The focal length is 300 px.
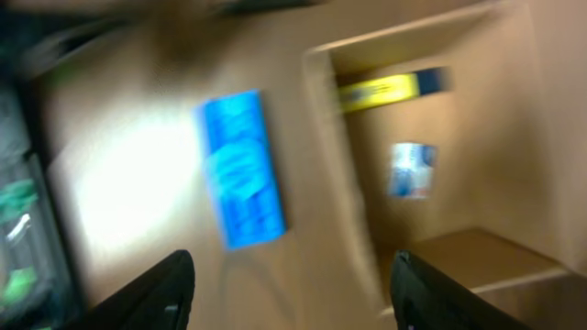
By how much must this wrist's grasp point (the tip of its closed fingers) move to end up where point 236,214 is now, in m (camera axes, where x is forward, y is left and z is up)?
(0.194, 0.053, -0.015)

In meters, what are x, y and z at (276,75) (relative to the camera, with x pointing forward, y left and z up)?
(0.298, 0.014, 0.088)

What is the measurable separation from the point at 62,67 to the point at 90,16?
59mm

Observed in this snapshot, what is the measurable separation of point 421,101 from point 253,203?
0.195 meters

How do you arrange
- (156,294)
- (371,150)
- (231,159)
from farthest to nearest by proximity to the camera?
1. (371,150)
2. (231,159)
3. (156,294)

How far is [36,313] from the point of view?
0.982ft

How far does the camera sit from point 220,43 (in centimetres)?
29.7

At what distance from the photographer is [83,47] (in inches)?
11.82

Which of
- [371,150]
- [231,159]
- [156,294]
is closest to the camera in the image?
[156,294]

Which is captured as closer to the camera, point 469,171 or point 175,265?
point 175,265

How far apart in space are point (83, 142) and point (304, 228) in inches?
9.66

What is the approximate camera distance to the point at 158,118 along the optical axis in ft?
0.992

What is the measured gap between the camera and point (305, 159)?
302 mm

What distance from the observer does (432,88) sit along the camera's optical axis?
285 millimetres

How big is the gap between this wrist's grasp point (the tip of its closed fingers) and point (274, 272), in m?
0.229

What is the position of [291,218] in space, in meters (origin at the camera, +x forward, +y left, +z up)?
(0.305, 0.000, -0.057)

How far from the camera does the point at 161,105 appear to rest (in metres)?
0.302

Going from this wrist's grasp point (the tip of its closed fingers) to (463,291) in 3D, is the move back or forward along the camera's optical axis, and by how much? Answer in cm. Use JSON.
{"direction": "back", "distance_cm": 2.9}

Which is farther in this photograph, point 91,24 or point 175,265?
point 91,24

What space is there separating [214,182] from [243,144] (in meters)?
0.046

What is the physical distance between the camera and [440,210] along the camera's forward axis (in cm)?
30.2

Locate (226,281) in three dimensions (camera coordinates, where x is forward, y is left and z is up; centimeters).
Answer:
(31.1, 6.8, -12.4)

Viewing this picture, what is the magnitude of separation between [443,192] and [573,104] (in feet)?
0.409

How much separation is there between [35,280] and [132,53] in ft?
0.815

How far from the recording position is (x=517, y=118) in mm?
215

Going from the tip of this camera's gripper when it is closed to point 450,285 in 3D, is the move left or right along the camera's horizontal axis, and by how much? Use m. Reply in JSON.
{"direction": "right", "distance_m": 0.037}
